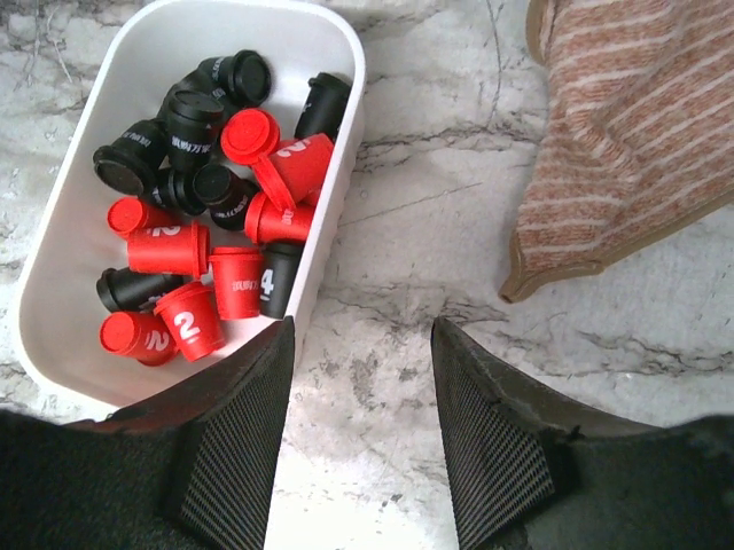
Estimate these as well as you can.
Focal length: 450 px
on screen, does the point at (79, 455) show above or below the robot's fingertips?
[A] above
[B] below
B
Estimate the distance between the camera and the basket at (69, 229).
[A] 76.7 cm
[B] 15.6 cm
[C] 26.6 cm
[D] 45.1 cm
C
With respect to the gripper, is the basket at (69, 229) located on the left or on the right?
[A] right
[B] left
B
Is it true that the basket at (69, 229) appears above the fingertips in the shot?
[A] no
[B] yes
B
